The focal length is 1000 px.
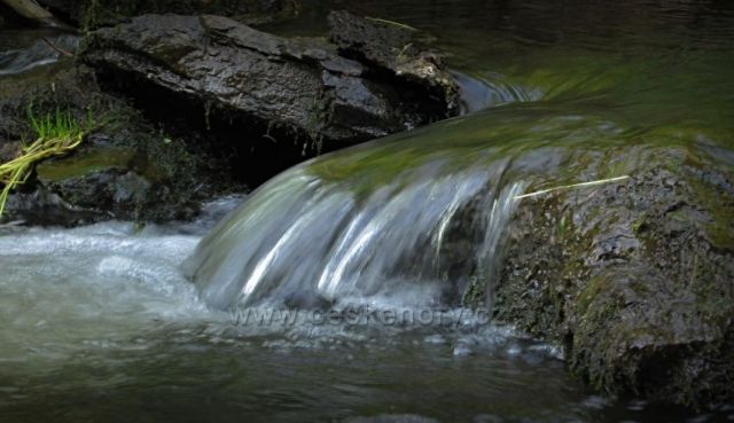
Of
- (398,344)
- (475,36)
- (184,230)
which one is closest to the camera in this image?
(398,344)

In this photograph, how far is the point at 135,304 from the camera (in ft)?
13.7

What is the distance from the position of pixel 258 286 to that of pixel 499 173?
1.11m

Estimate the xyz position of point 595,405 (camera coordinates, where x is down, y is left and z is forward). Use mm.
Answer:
(605, -714, 3135)

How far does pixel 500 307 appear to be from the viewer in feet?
12.4

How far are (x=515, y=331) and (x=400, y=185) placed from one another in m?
0.94

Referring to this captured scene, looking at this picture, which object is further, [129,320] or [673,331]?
[129,320]

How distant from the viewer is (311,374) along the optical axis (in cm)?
340

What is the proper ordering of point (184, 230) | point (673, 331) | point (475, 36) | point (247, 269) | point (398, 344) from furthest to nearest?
point (475, 36) > point (184, 230) > point (247, 269) > point (398, 344) > point (673, 331)

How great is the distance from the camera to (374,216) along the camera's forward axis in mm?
4258

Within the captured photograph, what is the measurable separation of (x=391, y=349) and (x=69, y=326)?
1.27 meters

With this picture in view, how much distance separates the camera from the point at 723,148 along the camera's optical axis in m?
3.92

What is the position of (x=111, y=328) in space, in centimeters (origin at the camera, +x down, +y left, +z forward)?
(45, 98, 388)

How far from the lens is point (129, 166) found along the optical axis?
18.3 feet

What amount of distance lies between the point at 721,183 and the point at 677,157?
0.20 m

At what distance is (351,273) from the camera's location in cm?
413

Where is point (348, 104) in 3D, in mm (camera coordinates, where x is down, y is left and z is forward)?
(-590, 105, 5562)

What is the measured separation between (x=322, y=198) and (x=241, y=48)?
167cm

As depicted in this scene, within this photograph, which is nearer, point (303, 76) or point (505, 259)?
point (505, 259)

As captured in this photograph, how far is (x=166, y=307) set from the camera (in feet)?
13.6

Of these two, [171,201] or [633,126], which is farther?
[171,201]

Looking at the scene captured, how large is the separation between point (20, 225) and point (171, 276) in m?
1.32

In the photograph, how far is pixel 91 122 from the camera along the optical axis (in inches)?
227
